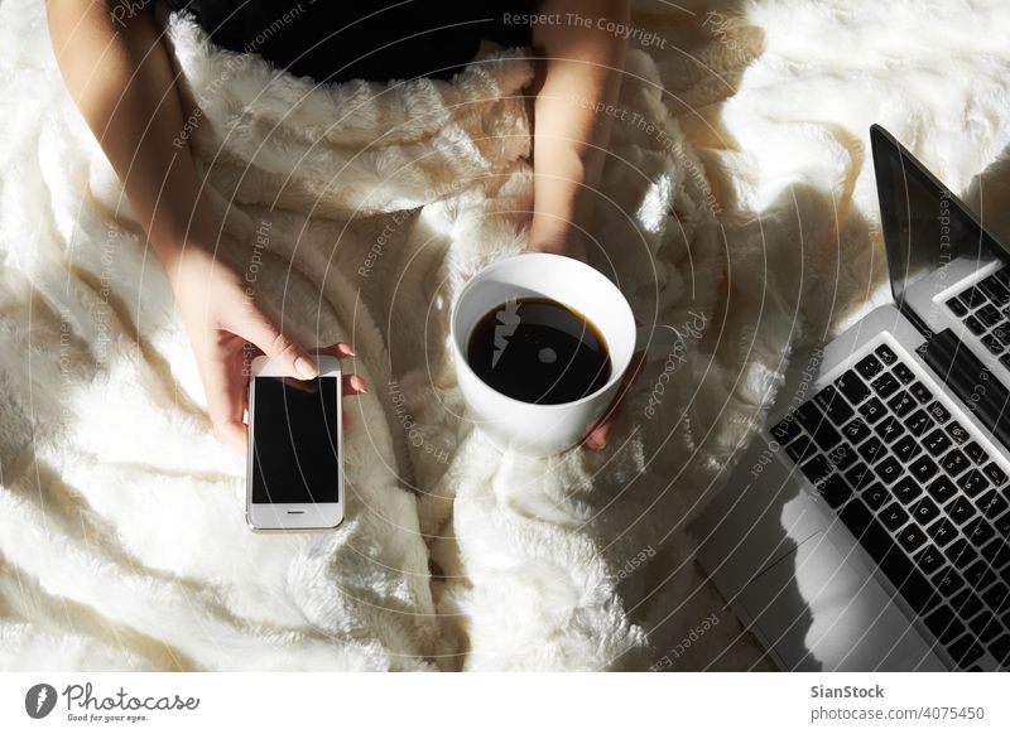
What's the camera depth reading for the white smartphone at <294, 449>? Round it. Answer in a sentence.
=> Judging by eye, the white smartphone at <294, 449> is 89 cm from the camera.
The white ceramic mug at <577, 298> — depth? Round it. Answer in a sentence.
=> The camera depth at the white ceramic mug at <577, 298> is 87 cm.
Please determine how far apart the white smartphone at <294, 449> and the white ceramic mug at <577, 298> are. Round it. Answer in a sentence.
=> The white smartphone at <294, 449> and the white ceramic mug at <577, 298> sit about 21 cm from each other.
